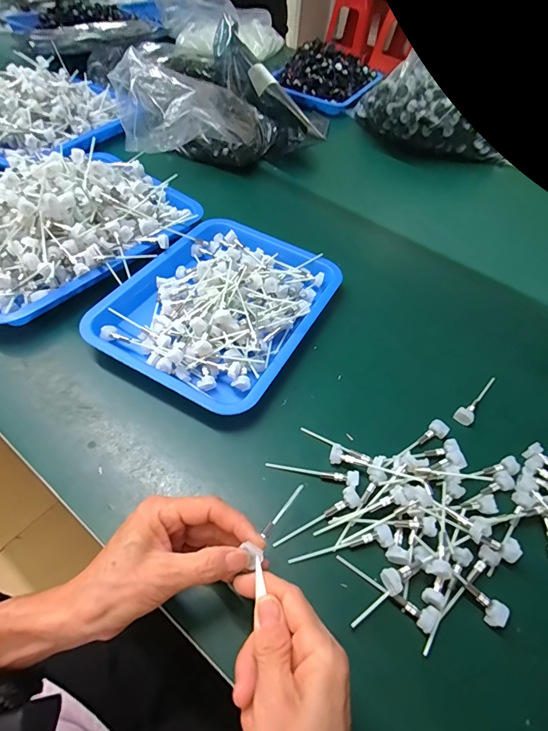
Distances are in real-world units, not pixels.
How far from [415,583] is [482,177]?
0.868 m

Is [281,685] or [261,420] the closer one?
[281,685]

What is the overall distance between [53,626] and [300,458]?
23.0cm

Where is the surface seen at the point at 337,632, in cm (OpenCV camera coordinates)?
(4.9, 20.9, 30.6)

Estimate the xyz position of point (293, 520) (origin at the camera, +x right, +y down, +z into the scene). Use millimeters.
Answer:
(18, 139, 353)

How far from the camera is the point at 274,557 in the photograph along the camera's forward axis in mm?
333

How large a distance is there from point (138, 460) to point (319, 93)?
0.972 m

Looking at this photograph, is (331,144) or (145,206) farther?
(331,144)

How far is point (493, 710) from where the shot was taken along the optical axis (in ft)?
0.943

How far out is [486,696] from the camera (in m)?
0.293

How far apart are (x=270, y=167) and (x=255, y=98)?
22.1cm

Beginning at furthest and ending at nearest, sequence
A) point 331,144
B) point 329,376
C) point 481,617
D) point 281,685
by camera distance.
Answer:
point 331,144
point 329,376
point 481,617
point 281,685

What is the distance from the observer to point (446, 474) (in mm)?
373

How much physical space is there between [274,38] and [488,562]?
54.51 inches

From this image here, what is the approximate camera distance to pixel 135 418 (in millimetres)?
408

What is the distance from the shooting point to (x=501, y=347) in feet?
1.731

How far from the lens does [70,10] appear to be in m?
1.037

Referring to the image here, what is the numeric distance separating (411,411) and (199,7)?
1292 mm

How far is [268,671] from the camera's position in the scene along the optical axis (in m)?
0.220

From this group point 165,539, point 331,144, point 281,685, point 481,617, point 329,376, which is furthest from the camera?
point 331,144

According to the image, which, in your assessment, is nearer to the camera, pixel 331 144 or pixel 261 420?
pixel 261 420

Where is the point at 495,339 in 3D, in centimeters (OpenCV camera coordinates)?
(30.8, -3.6, 54.2)

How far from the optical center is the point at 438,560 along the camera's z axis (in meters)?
0.322
